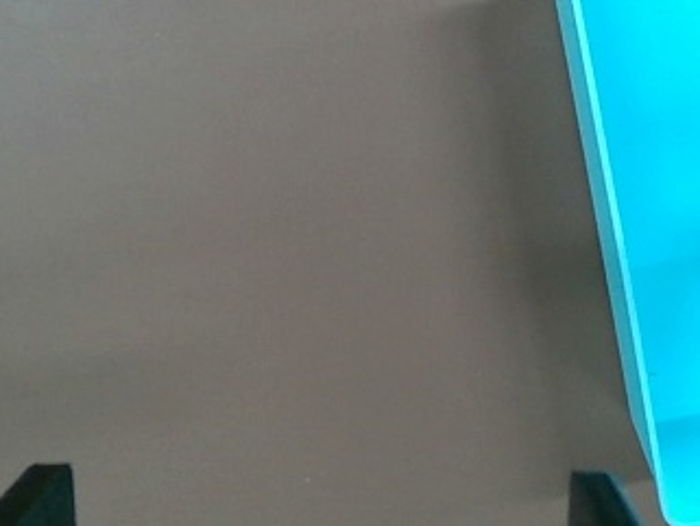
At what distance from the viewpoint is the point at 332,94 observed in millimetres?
511

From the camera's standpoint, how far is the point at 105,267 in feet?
1.81

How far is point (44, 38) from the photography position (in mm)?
511

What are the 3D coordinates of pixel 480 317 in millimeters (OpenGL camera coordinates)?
(85, -34, -546)

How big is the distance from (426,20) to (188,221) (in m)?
0.19

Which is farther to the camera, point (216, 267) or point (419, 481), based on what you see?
point (419, 481)

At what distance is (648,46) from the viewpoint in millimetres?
493

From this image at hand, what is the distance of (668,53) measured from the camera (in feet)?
1.62

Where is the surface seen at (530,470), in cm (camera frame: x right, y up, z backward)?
(12.2, -13.8, -57.5)

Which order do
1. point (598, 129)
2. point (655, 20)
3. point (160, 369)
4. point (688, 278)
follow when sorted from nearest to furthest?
point (598, 129), point (655, 20), point (688, 278), point (160, 369)

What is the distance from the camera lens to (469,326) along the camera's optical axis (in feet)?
1.80

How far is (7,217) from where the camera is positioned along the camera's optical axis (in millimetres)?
546

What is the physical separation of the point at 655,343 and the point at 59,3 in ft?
1.41

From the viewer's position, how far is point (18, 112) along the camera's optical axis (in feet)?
1.73

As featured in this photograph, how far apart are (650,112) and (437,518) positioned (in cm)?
30.5

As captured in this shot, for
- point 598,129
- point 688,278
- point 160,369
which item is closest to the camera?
point 598,129

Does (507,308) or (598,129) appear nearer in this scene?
(598,129)

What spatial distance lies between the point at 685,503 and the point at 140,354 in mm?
346

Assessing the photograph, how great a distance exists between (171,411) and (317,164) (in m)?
0.20

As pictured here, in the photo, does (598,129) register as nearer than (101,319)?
Yes

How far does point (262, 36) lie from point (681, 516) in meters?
0.36

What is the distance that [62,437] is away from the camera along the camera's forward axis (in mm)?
589

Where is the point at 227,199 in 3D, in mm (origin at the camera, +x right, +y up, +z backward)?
(-76, 41, -534)
